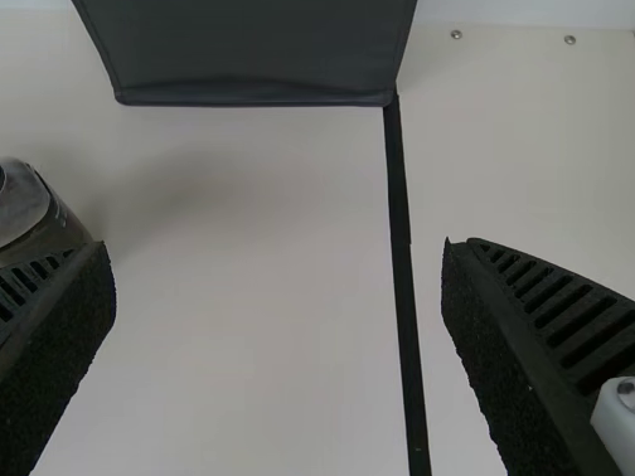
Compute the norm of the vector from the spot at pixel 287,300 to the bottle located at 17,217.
8.7 inches
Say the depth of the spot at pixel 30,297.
3.6 inches
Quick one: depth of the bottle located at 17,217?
12.9 inches
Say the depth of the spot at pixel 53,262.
4.1 inches
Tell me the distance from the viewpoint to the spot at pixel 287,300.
17.5 inches
